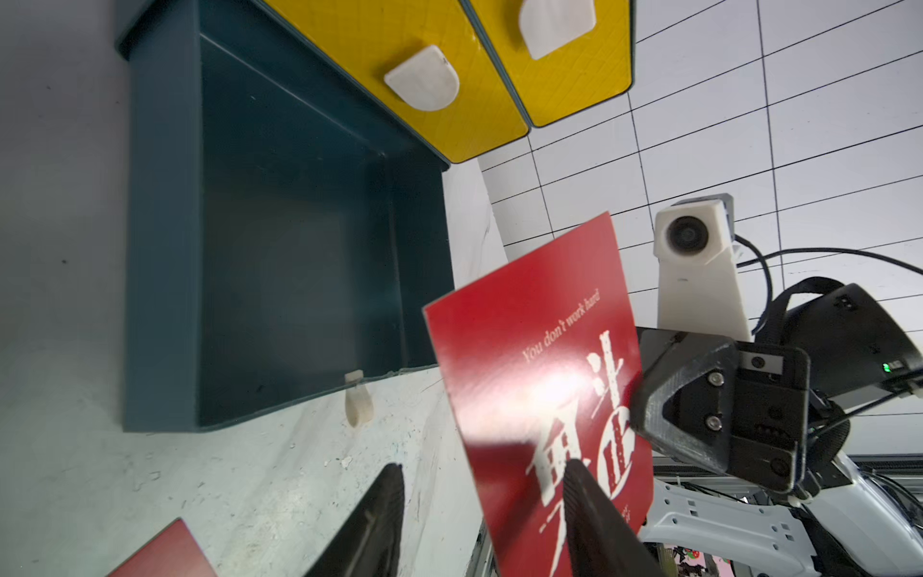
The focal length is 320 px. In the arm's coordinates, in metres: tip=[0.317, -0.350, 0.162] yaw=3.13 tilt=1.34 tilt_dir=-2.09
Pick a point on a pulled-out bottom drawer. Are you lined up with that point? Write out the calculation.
Pulled-out bottom drawer: at (165, 250)
Spot straight below the gripper: (475, 472)
Error right in the picture ≈ -0.063 m
Error up in the picture ≈ 0.069 m
Picture right, in the arm's axes = (cos(yaw), sin(yaw)) = (cos(3.13), sin(3.13)) = (-1.000, 0.012)
Picture up, in the arm's axes = (-sin(yaw), cos(yaw)) = (-0.012, -1.000)
Move = error right × picture right + error up × picture up = -0.063 × (-1.000, 0.012) + 0.069 × (-0.012, -1.000) = (0.062, -0.070) m
Goal = tip + move = (0.317, -0.350) + (0.062, -0.070) = (0.379, -0.420) m
Distance to move = √(0.062² + (-0.070)²) = 0.094 m
Lined up (within 0.02 m)? 0.094 ≥ 0.02, so no
